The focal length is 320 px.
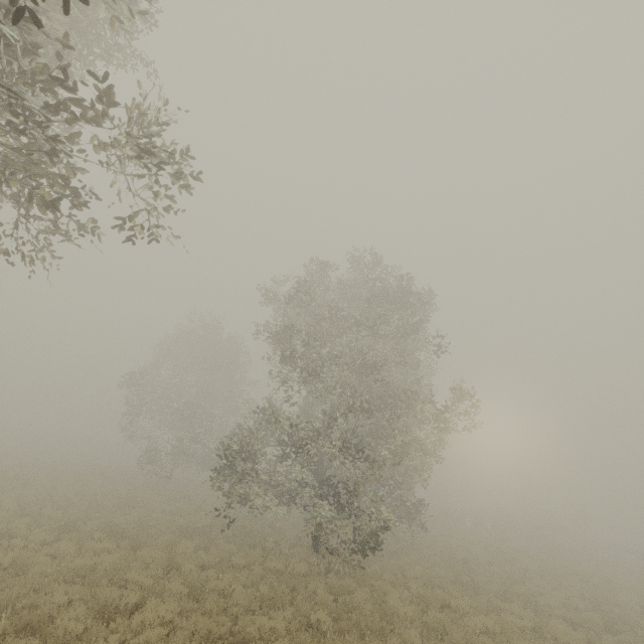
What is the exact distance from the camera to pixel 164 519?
17172mm

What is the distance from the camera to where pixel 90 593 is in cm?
816

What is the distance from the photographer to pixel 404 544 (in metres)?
20.8

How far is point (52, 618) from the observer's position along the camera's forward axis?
713cm

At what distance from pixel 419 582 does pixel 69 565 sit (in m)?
13.3

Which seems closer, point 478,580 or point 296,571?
point 296,571

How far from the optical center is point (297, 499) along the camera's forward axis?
15156 mm

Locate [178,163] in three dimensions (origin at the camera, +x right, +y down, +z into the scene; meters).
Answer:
(-2.79, -3.08, 6.26)

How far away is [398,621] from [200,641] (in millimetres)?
5870

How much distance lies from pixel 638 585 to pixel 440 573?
16.1 metres

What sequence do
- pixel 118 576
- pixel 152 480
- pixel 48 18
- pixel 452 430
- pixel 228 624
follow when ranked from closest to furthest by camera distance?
pixel 48 18
pixel 228 624
pixel 118 576
pixel 452 430
pixel 152 480

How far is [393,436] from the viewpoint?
14.1 m

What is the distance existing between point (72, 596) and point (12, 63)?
38.0 feet

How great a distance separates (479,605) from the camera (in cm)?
1272

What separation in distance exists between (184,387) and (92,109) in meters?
32.8

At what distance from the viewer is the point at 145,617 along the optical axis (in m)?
7.50

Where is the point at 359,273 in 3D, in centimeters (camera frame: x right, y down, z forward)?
(237, -307, 2027)

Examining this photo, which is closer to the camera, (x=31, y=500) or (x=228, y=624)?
(x=228, y=624)

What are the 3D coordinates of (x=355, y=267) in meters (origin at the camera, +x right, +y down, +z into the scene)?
(2.04, -3.31, 19.45)

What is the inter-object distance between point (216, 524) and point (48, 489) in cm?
1058

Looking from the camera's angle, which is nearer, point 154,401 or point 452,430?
point 452,430

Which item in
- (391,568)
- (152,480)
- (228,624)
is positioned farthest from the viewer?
(152,480)
